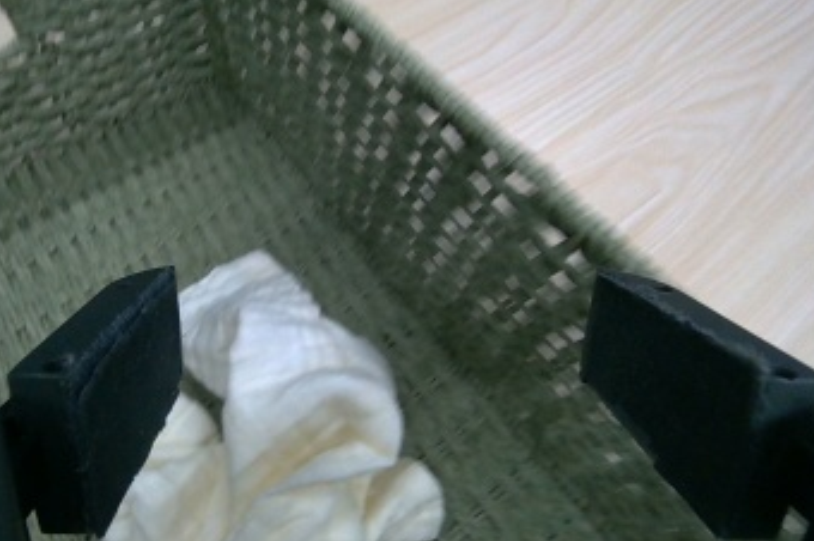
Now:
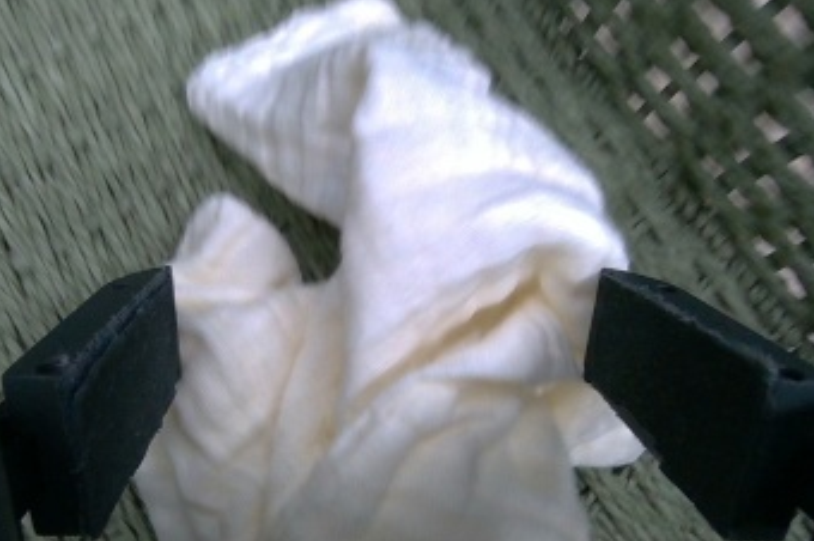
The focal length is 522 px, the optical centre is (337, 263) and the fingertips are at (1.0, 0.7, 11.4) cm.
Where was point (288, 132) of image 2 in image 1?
[204, 352]
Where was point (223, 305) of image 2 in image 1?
[171, 460]
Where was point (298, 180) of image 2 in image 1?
[211, 379]
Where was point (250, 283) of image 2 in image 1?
[187, 444]
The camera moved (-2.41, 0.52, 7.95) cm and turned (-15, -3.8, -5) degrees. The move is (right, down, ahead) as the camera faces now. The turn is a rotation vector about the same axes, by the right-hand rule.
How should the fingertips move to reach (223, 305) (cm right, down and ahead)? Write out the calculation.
Match in image 1: (171, 460)
Lens distortion: small, but the shift is too small to rely on once the turn is undone
Estimated depth ≈ 11.4 cm
Right of the camera = (x − centre x) × depth / focal length = (223 − 337) × 11.4 / 522 = -2.5 cm
Down from the camera = (y − centre y) × depth / focal length = (305 − 263) × 11.4 / 522 = 0.9 cm
Offset = (right, down, depth) − fingertips = (-2.5, 0.9, 11.4) − (1.0, 0.7, 11.4) = (-3.5, 0.2, 0.0) cm
Between the fingers? maybe
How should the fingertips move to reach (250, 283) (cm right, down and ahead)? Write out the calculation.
Match in image 1: (187, 444)
Lens distortion: small
Corrected for the turn = (187, 444) rotated by (15, 3.8, 5) degrees = (222, 288)
Disparity in x = 222 − 250 = -28 px
Pixels from centre = 222 − 337 = -115 px
Depth = (focal length × move right − pixels from centre × move ahead) / disparity = (522 × (-2.41) − (-115) × 7.95) / (-28) = (-1258.02 − (-914.25)) / (-28) = -343.77 / (-28) = 12.3 cm
Right of the camera = (x − centre x) × depth / focal length = (250 − 337) × 12.3 / 522 = -2.1 cm
Down from the camera = (y − centre y) × depth / focal length = (283 − 263) × 12.3 / 522 = 0.5 cm
Offset = (right, down, depth) − fingertips = (-2.1, 0.5, 12.3) − (1.0, 0.7, 11.4) = (-3.1, -0.2, 0.9) cm
Between the fingers? maybe
